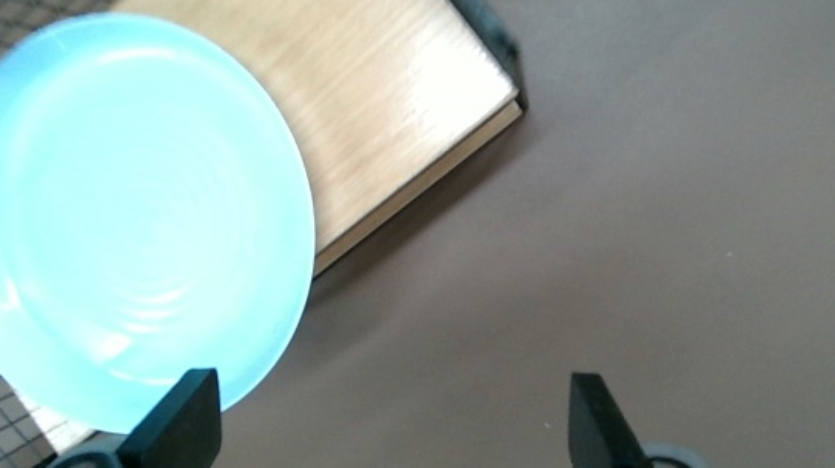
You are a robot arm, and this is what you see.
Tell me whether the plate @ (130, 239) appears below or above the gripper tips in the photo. In the photo, the plate @ (130, 239) is above the gripper tips.
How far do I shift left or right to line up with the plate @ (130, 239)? Just about 134mm left.
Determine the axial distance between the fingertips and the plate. About 119mm.
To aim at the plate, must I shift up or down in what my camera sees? Up, in its own frame.
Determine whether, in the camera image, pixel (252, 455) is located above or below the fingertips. In the camera image, pixel (252, 455) is below the fingertips.
